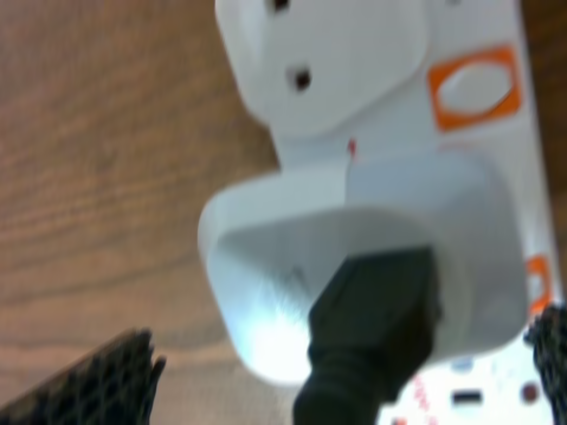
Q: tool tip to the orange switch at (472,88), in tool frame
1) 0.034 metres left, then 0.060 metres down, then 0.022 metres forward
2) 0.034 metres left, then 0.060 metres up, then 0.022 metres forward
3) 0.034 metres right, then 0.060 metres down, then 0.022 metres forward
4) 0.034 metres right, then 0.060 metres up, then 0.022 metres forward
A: 4)
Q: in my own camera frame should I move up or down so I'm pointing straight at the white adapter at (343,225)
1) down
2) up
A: 2)
